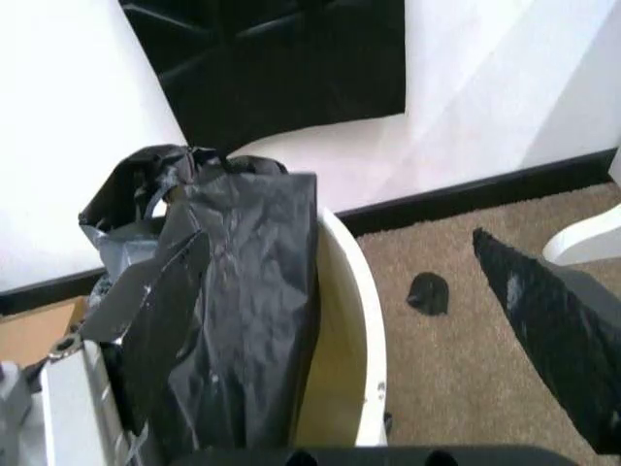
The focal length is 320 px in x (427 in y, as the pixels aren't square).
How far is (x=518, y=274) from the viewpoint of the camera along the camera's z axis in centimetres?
9.7

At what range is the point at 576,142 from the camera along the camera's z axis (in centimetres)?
48.3

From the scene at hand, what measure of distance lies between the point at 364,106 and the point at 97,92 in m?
0.369

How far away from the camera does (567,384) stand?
81 mm

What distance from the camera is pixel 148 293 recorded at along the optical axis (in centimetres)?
8.3

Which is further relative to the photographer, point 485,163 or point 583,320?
point 485,163

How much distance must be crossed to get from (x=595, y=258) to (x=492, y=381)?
8.40 inches

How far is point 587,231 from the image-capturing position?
436 mm

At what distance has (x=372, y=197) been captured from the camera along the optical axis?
0.546m

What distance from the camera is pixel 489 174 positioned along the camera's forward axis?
0.519 m

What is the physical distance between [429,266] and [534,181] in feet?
0.677

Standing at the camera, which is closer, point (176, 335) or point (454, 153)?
point (176, 335)

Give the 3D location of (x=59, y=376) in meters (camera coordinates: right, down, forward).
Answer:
(-0.049, 0.021, 0.063)

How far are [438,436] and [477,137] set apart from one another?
0.330 meters

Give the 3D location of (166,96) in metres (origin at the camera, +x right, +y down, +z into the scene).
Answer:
(-0.181, -0.135, 0.408)

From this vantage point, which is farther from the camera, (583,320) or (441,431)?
(441,431)

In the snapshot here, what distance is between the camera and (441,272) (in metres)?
0.514

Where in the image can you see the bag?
[243, 291]
